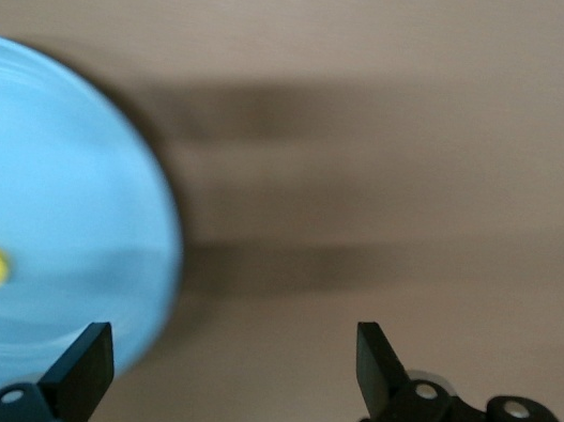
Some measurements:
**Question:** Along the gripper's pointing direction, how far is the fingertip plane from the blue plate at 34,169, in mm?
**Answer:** 46 millimeters

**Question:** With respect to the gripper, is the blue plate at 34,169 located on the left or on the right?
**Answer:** Left

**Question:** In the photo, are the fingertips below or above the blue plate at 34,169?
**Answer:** Below

